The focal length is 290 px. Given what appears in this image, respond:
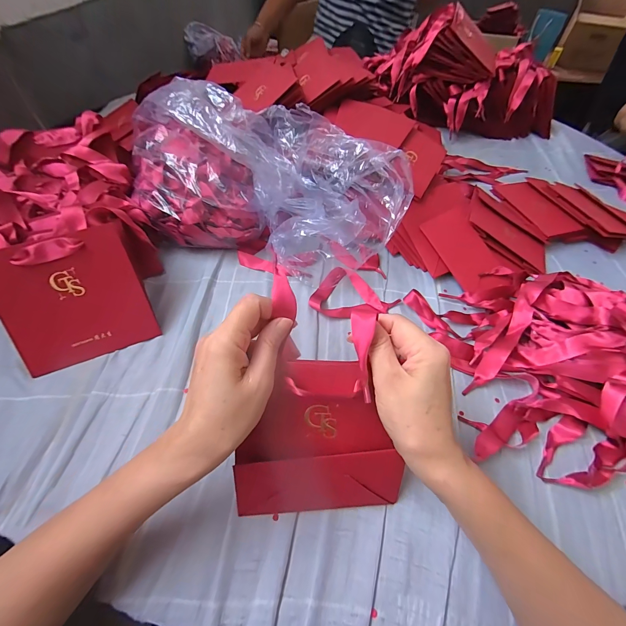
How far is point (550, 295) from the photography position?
0.366 m

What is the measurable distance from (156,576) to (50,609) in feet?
0.226

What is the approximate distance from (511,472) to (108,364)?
0.444 meters

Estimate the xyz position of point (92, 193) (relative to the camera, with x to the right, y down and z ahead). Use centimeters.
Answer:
(-28.4, -15.4, 37.9)

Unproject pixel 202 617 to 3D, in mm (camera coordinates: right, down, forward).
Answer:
(-83, 229, 221)

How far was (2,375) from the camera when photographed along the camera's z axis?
33.1 centimetres

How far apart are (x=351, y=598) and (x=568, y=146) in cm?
98.5

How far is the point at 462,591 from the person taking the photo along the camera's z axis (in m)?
0.234

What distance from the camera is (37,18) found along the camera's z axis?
67.0cm

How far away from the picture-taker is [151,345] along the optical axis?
360mm

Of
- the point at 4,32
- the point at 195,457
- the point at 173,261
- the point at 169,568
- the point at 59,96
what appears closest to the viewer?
the point at 195,457

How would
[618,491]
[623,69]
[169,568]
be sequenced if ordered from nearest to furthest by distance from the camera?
[169,568]
[618,491]
[623,69]

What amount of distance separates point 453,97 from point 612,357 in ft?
2.131

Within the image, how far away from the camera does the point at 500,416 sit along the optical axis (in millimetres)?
318

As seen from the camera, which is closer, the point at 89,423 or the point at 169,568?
the point at 169,568

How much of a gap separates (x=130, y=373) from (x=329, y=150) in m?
0.405

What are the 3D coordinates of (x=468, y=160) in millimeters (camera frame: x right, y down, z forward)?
(337, -329, 636)

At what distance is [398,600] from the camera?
230 millimetres

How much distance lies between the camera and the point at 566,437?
299 millimetres

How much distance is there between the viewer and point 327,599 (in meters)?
0.229

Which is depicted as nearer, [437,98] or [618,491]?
[618,491]

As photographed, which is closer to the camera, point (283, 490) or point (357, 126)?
point (283, 490)

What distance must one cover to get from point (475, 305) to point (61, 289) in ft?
1.666
